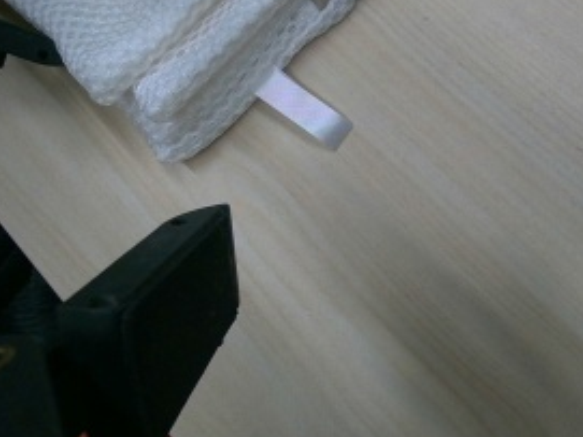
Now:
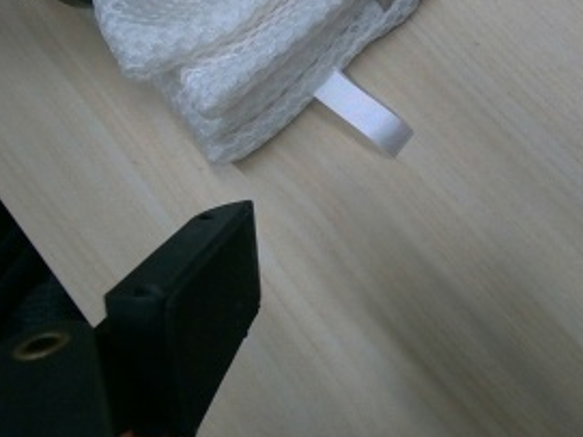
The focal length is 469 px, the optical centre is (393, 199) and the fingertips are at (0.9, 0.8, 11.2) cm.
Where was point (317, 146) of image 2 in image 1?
[262, 143]
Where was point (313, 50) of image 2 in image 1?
[253, 50]
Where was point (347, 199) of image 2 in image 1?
[295, 192]
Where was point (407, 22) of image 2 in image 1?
[346, 20]
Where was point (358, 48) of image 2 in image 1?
[296, 47]
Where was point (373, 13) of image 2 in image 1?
[308, 13]
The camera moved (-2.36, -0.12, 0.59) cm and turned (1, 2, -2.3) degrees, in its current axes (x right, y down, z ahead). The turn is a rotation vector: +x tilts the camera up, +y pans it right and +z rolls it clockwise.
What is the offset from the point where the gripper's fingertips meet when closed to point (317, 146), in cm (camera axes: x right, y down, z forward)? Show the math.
Match in image 1: (262, 143)
Lens distortion: small
With the camera's turn undone = (262, 143) rotated by (-1, -2, 2.3) degrees = (247, 145)
Disparity in x = 247 - 317 = -70 px
Pixels from centre = 247 - 393 = -146 px
Depth = (focal length * move right - pixels from centre * move ahead) / disparity = (469 * (-2.36) - (-146) * 0.59) / (-70) = (-1106.84 - (-86.14)) / (-70) = -1020.7 / (-70) = 14.6 cm
Right of the camera = (x - centre x) * depth / focal length = (317 - 393) * 14.6 / 469 = -2.4 cm
Down from the camera = (y - centre y) * depth / focal length = (146 - 199) * 14.6 / 469 = -1.6 cm
Offset = (right, down, depth) - fingertips = (-2.4, -1.6, 14.6) - (0.9, 0.8, 11.2) = (-3.3, -2.4, 3.4) cm
Is that point where the fingertips would close? no
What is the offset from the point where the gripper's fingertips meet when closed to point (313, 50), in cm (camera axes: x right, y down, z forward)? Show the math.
Match in image 1: (253, 50)
Lens distortion: small
With the camera's turn undone = (253, 50) rotated by (-1, -2, 2.3) degrees = (242, 52)
Disparity in x = 242 - 313 = -71 px
Pixels from centre = 242 - 393 = -151 px
Depth = (focal length * move right - pixels from centre * move ahead) / disparity = (469 * (-2.36) - (-151) * 0.59) / (-71) = (-1106.84 - (-89.09)) / (-71) = -1017.75 / (-71) = 14.3 cm
Right of the camera = (x - centre x) * depth / focal length = (313 - 393) * 14.3 / 469 = -2.4 cm
Down from the camera = (y - centre y) * depth / focal length = (50 - 199) * 14.3 / 469 = -4.5 cm
Offset = (right, down, depth) - fingertips = (-2.4, -4.5, 14.3) - (0.9, 0.8, 11.2) = (-3.3, -5.3, 3.1) cm
Is that point where the fingertips would close? no
